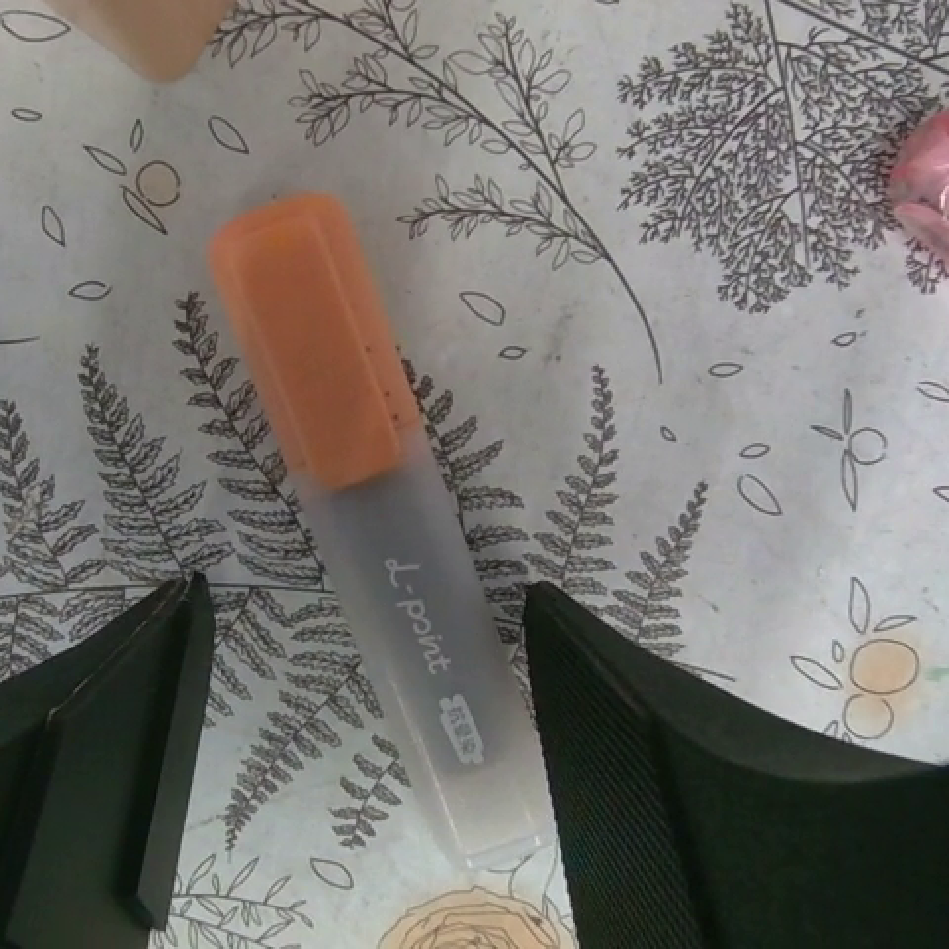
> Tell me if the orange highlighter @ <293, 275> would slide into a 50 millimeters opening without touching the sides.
Yep.
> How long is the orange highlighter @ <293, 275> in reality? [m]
Looks like 0.117 meters.
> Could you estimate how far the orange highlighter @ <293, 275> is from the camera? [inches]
Around 5.1 inches.
